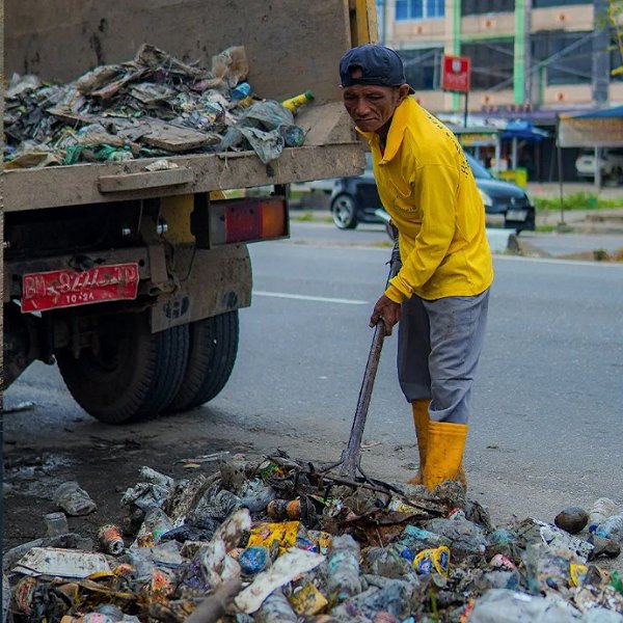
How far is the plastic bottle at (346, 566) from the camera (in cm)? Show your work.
Opposite edges: (343, 534), (345, 598)
True size ≈ 17.9 cm
Size in pixels = √((345 - 343)² + (598 - 534)²) = 64 px
Focal length ≈ 1200 px
Depth = focal length · true size / size in pixels = 1200 · 17.9 / 64 = 335.6 cm
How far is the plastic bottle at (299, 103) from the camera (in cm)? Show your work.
Opposite edges: (283, 107), (313, 94)
True size ≈ 14.2 cm
Size in pixels = √((313 - 283)² + (107 - 94)²) = 33 px
Depth = focal length · true size / size in pixels = 1200 · 14.2 / 33 = 516.4 cm
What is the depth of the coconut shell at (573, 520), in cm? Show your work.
Opposite edges: (553, 520), (588, 520)
True size ≈ 12.6 cm
Size in pixels = 588 - 553 = 35 px
Depth = focal length · true size / size in pixels = 1200 · 12.6 / 35 = 432.0 cm
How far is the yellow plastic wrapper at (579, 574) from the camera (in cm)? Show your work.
Opposite edges: (576, 563), (576, 587)
True size ≈ 6.8 cm
Size in pixels = 587 - 563 = 24 px
Depth = focal length · true size / size in pixels = 1200 · 6.8 / 24 = 340.0 cm
